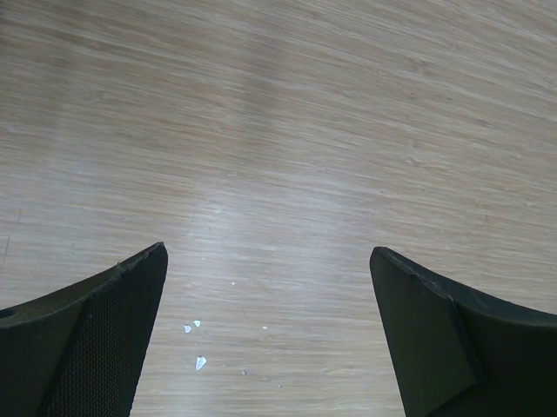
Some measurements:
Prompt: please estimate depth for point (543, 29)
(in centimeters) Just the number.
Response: 31.4

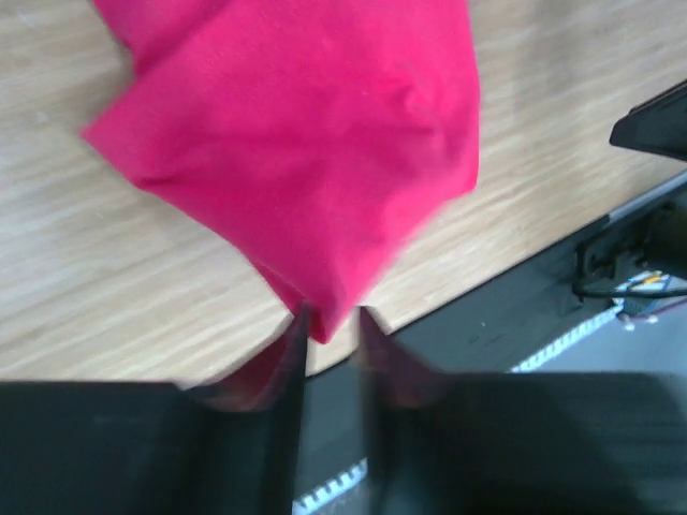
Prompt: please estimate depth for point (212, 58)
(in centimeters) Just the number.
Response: 18.3

